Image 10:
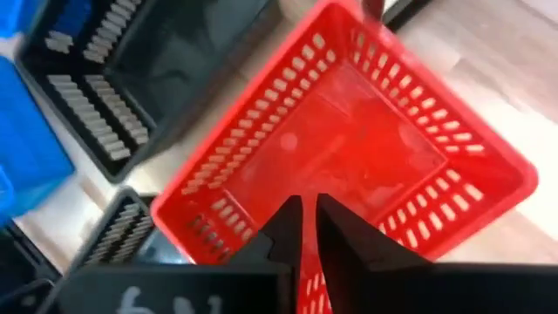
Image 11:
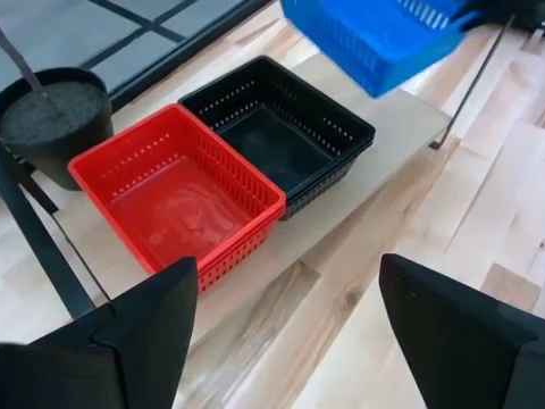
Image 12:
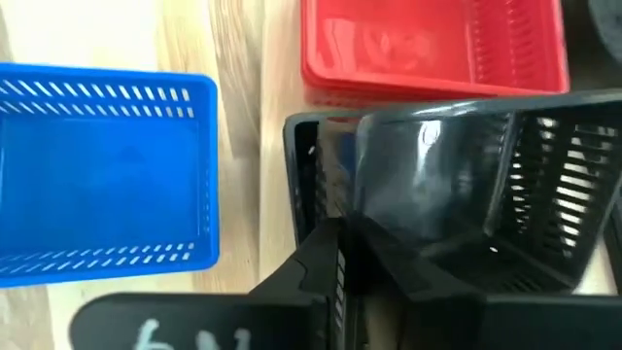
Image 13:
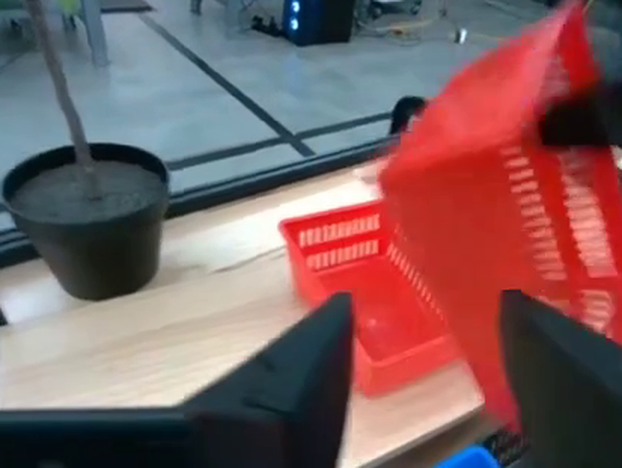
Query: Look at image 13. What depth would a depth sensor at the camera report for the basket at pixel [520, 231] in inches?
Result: 5.1 in.
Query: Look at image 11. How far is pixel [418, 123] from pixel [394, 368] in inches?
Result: 10.7 in.
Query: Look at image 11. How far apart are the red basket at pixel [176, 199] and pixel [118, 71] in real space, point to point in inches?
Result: 70.4 in.
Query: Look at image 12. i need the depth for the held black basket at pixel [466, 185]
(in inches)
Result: 7.5 in.
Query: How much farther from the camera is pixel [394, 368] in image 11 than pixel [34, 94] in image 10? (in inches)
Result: 2.6 in.
